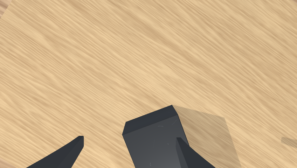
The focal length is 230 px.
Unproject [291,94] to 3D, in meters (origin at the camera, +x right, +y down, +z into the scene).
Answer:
(0.213, 0.015, 0.342)

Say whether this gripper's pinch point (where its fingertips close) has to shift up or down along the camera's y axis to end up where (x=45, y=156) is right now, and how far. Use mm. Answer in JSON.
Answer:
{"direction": "down", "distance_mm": 68}

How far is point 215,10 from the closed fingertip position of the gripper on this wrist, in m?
0.248

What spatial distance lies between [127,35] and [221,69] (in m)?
0.146

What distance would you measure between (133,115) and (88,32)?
0.449 feet

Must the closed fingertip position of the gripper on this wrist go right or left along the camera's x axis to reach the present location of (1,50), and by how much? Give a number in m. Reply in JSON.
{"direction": "left", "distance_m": 0.198}

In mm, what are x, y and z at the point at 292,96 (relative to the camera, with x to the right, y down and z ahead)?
(216, 19, 343)

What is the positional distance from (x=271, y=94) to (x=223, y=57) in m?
0.094

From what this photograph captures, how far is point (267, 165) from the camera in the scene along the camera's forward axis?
0.354 metres

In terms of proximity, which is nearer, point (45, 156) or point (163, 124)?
point (163, 124)

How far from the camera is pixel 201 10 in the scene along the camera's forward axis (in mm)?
327

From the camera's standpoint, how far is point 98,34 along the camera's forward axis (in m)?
0.328

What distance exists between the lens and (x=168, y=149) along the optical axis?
0.937 ft

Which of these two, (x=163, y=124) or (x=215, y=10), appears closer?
(x=163, y=124)

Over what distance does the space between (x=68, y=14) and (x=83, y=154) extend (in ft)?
0.678

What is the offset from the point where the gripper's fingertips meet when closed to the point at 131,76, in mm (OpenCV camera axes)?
(-12, -51, 176)

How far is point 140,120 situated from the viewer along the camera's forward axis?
31.8 cm

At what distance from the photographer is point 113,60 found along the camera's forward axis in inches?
13.06

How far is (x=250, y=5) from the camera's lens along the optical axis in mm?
328

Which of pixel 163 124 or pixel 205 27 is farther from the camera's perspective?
pixel 205 27

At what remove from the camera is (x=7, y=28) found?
1.063ft

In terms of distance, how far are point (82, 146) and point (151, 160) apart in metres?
0.149

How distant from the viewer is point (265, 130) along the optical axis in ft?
1.141

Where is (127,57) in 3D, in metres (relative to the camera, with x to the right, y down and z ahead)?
(-0.030, -0.038, 0.332)

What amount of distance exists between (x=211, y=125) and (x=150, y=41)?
15.5cm
